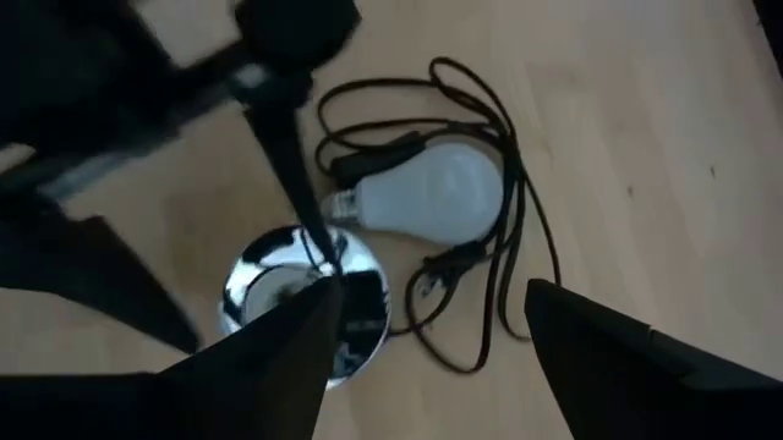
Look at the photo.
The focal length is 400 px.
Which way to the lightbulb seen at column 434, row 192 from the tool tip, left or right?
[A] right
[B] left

A

